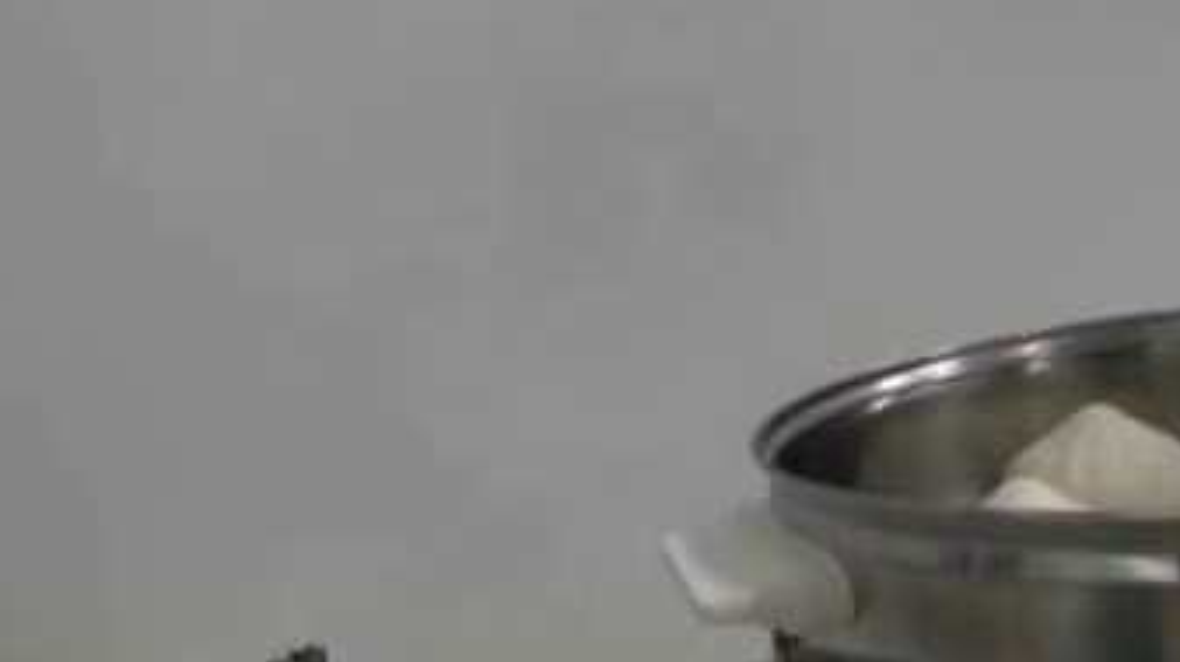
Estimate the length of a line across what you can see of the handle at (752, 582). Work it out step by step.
Real size ≈ 4.2 cm
Endpoints: (694, 607), (826, 552)
Apparent size = sqrt((826 - 694)^2 + (607 - 552)^2) = 143 px
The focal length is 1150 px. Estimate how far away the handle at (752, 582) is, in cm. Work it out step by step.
Depth = focal length * real size / apparent size = 1150 * 4.2 / 143 = 33.8 cm
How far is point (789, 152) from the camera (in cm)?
65.5
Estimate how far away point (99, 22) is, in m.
0.643
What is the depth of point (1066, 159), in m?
0.656
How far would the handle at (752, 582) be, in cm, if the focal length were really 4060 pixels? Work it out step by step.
Depth = focal length * real size / apparent size = 4060 * 4.2 / 143 = 119.2 cm
